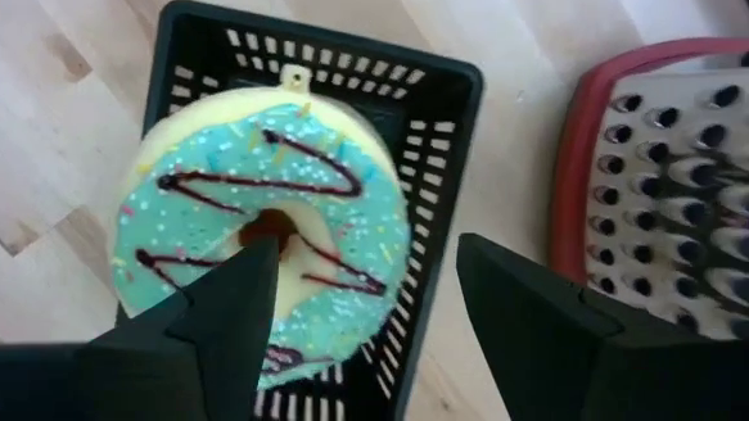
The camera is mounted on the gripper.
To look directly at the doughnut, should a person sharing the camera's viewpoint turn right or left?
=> left
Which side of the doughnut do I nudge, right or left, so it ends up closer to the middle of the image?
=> left
